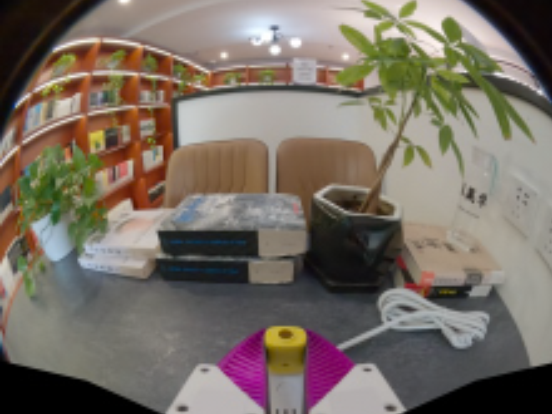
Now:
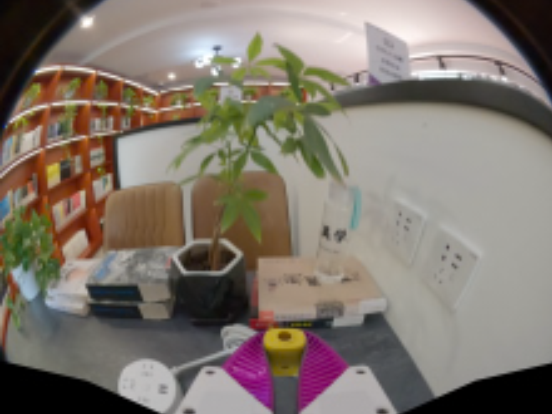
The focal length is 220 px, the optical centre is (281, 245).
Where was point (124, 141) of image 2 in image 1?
[185, 105]
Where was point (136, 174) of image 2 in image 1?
[200, 138]
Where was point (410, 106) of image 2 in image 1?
[515, 99]
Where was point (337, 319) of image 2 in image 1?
[474, 288]
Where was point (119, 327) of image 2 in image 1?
[206, 295]
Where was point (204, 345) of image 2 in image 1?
[351, 317]
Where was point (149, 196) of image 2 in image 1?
[227, 153]
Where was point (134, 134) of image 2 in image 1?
[197, 98]
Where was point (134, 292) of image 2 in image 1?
[246, 242]
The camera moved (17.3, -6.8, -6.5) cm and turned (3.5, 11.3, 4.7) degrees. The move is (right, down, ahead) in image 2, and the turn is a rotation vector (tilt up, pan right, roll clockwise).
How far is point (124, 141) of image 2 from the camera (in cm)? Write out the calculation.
Same point in image 1: (185, 105)
Lens distortion: too large to triangulate
Depth by eye ≈ 104.5 cm
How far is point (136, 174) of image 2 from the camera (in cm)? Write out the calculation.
Same point in image 1: (200, 138)
Lens distortion: too large to triangulate
Depth by eye ≈ 117.2 cm
